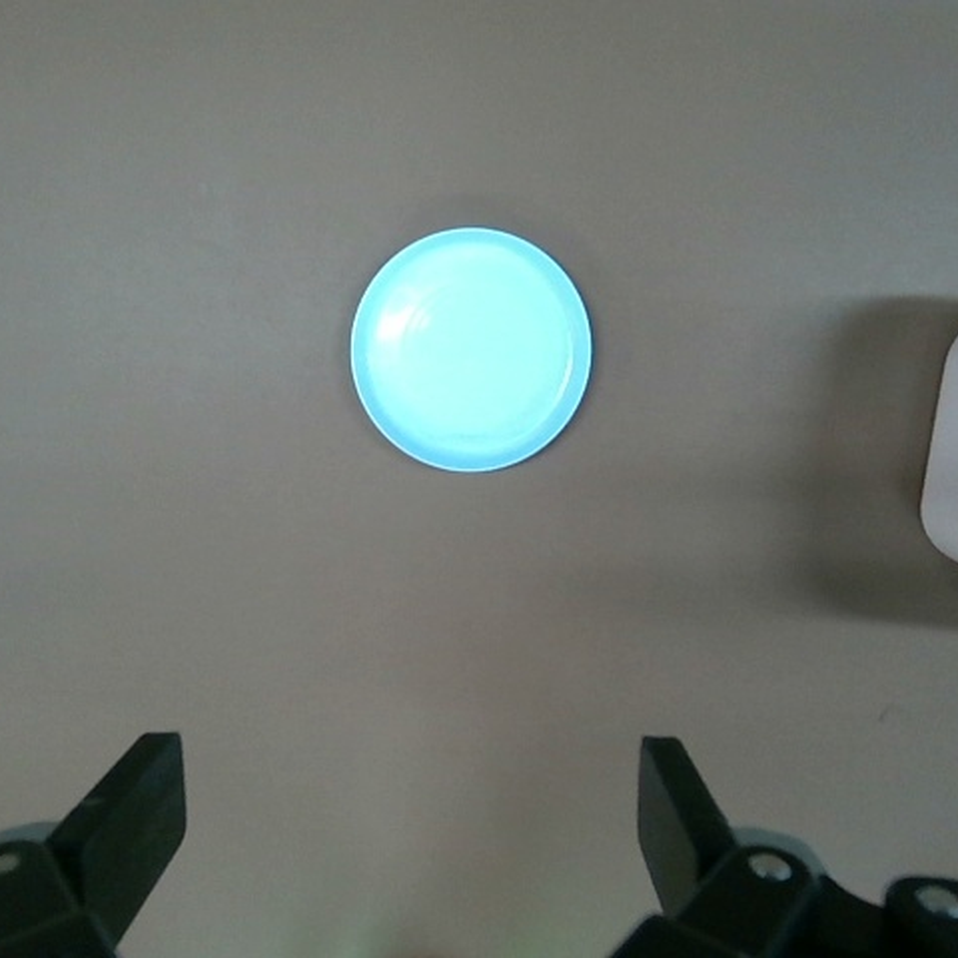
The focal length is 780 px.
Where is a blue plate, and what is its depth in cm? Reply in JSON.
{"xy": [474, 352], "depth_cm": 60.7}
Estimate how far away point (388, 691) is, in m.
0.660
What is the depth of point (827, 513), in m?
0.618
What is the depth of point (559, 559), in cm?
63.6
